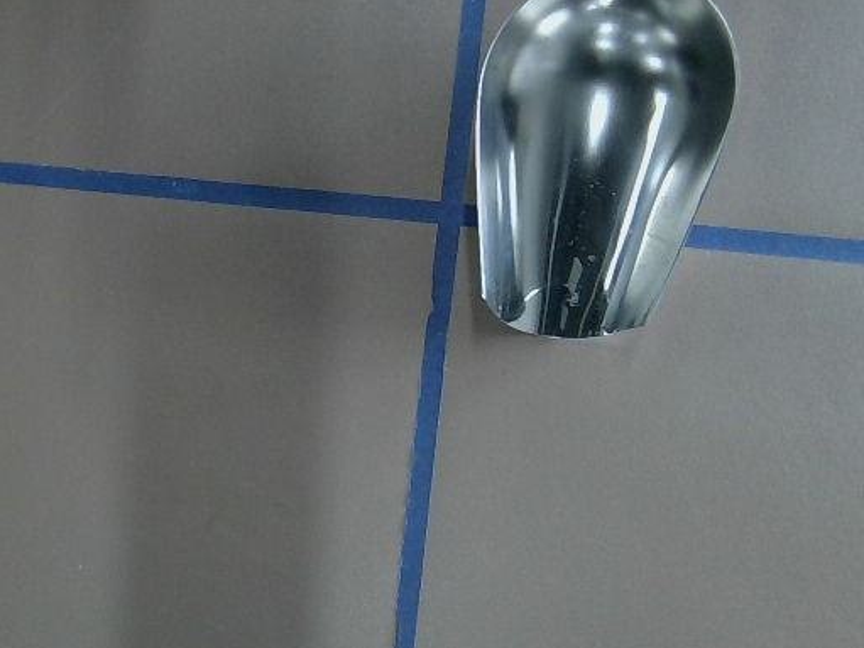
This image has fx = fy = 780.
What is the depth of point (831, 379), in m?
0.337
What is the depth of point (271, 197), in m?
0.358
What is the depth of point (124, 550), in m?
0.365
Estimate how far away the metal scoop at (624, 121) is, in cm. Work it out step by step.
Actual span ≈ 9.7 cm
Edge pixels: (475, 105), (726, 133)
Apparent span = √((726 - 475)² + (133 - 105)²) = 253 px
Distance = focal length · actual span / apparent span = 780 · 9.7 / 253 = 29.9 cm
